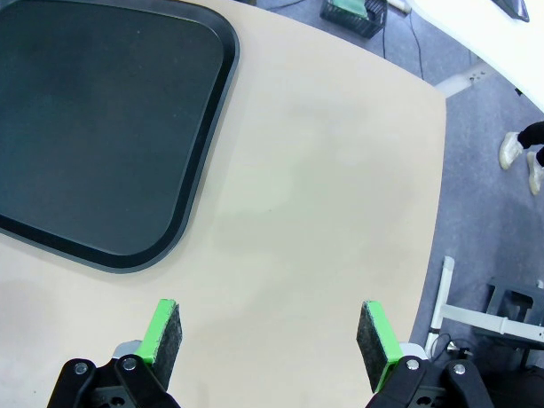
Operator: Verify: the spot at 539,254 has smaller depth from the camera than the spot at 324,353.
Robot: no
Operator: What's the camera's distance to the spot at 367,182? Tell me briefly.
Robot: Maybe 32.4 centimeters.
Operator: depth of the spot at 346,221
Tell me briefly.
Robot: Depth: 31.4 centimeters.
